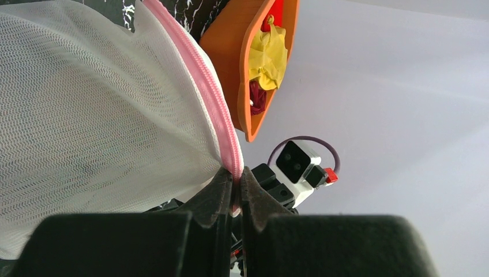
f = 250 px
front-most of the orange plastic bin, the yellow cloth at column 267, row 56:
The orange plastic bin.
